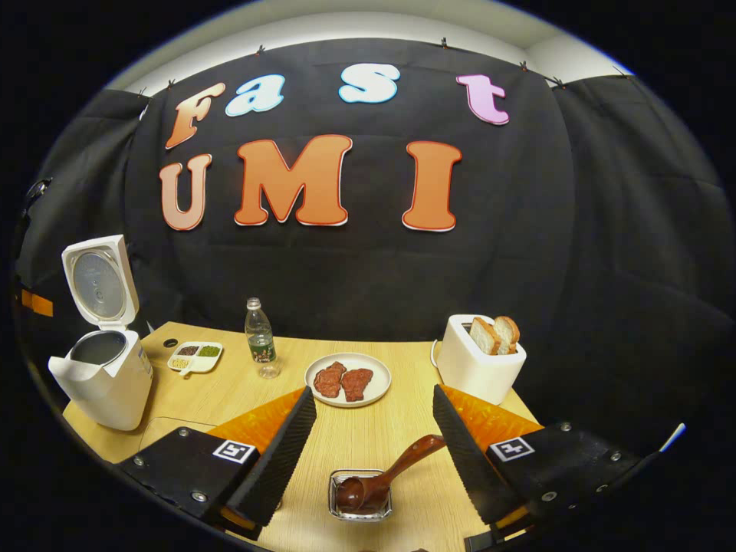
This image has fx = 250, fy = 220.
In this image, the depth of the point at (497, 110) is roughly 54 cm.
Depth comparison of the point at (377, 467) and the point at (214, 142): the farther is the point at (214, 142).
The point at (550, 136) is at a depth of 55 cm.
